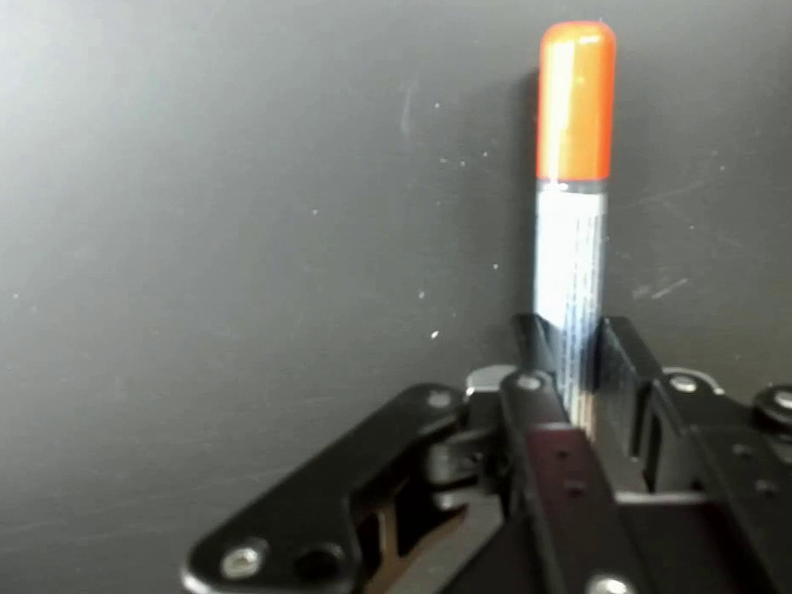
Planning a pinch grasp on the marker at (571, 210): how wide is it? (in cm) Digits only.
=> 1.8
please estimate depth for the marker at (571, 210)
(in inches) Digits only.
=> 6.2
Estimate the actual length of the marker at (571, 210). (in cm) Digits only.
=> 9.1
